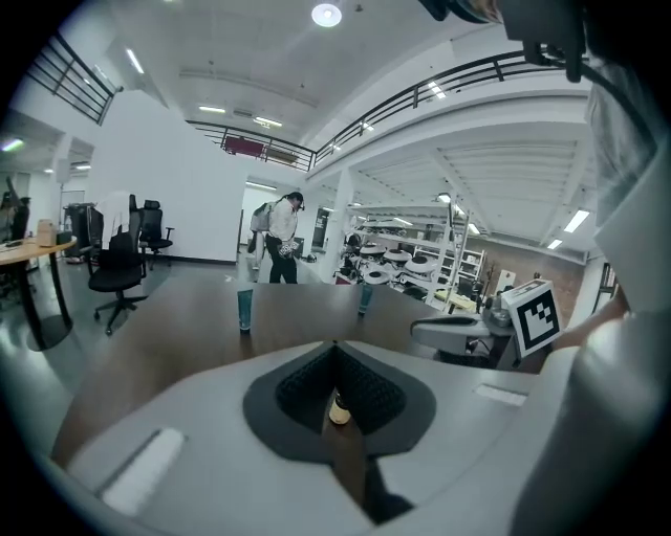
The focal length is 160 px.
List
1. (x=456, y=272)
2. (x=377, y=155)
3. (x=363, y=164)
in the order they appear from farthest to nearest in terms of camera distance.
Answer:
1. (x=363, y=164)
2. (x=377, y=155)
3. (x=456, y=272)

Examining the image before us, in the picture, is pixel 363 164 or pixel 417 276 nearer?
pixel 417 276

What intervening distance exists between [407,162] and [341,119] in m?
3.68

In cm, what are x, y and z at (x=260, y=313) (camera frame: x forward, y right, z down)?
(42.6, -21.3, 14.0)

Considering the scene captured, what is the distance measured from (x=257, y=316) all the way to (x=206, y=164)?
360.8 cm

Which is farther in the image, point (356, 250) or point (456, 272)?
point (356, 250)

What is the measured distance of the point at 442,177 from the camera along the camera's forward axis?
2.46 metres

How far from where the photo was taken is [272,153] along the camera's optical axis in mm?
4178

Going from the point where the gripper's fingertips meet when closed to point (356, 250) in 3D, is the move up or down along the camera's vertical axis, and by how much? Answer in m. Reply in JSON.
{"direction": "up", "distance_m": 0.297}

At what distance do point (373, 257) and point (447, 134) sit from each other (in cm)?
181.8

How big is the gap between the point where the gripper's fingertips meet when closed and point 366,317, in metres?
0.46

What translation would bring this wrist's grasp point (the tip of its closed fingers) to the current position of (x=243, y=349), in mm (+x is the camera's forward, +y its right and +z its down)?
(168, -193, 120)

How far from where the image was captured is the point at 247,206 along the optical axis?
16.017 ft

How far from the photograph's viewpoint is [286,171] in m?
4.32

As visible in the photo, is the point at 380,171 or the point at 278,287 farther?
the point at 380,171

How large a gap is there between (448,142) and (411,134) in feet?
1.52

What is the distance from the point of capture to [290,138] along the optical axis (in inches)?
248.61

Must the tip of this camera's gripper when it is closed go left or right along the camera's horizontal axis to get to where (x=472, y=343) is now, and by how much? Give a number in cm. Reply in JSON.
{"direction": "right", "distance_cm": 15.7}

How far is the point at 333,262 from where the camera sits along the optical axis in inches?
119.40

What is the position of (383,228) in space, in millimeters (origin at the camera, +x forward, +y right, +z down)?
(2148, 698, -520)

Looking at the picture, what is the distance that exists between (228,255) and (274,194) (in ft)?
10.53

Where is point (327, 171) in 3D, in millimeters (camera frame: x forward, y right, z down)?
(3436, -144, -2248)

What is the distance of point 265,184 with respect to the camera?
4701 millimetres

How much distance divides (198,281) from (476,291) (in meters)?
5.36

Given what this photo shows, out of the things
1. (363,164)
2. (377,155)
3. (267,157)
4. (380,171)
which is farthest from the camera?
(267,157)

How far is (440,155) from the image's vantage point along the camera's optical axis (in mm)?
1801

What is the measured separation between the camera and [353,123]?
2850mm
